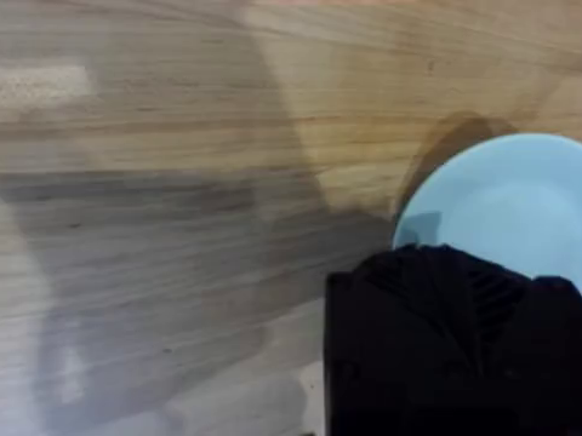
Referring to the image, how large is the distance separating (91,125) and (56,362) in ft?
0.254

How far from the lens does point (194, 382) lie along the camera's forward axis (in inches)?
6.86

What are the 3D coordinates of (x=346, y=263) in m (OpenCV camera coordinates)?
(0.024, 0.020, 0.193)

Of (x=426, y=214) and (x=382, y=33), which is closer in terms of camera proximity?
(x=382, y=33)

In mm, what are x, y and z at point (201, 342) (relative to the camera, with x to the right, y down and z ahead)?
(-34, 47, 170)

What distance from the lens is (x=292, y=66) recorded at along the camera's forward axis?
15.5 cm

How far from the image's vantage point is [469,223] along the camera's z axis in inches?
8.13

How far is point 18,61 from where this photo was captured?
11.9 cm

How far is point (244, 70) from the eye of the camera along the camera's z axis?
14.7 cm

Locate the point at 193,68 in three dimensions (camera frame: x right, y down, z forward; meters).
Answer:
(-0.030, -0.047, 0.140)

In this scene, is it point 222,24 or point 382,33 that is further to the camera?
point 382,33

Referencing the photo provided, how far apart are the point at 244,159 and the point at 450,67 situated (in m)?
0.102

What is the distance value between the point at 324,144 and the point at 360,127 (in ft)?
0.059

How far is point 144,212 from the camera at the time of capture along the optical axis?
14.6 centimetres

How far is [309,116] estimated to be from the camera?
0.164 m

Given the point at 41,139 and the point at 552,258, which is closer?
the point at 41,139

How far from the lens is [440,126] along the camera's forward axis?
196 mm

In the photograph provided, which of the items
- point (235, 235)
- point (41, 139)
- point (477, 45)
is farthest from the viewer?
point (477, 45)

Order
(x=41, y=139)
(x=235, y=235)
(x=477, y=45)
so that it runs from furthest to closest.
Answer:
(x=477, y=45), (x=235, y=235), (x=41, y=139)

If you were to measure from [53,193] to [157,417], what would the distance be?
3.69 inches

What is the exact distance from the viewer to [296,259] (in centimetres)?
18.0

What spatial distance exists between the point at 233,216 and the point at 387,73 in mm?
83

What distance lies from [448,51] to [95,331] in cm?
17.4
